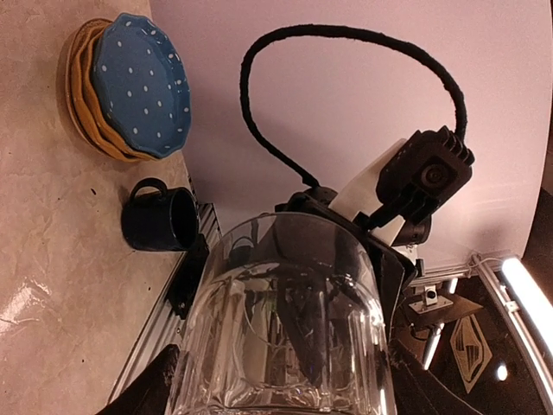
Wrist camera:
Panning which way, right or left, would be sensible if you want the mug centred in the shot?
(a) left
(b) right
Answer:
(a) left
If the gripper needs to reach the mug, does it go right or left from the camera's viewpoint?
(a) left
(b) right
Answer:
(a) left
